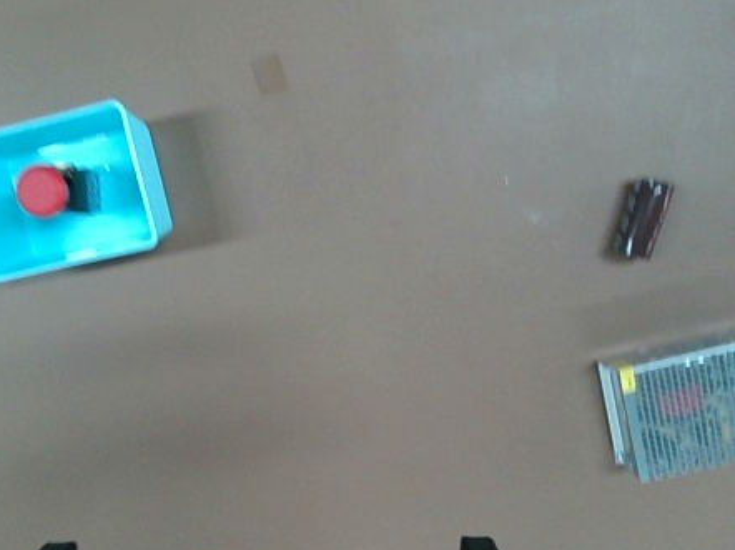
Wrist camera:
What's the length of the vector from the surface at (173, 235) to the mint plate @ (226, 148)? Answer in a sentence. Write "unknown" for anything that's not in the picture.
unknown

What depth would a depth sensor at the camera report for the surface at (221, 392)? Tell me briefly.
55.8 centimetres, roughly.

Is there a cyan bin in view? Reply YES or NO.
YES.

Can you estimate how far the surface at (251, 107) is from the red button @ (40, 191)? Tell me briefly. Write "unknown" for anything that's not in the picture.
roughly 17.8 centimetres

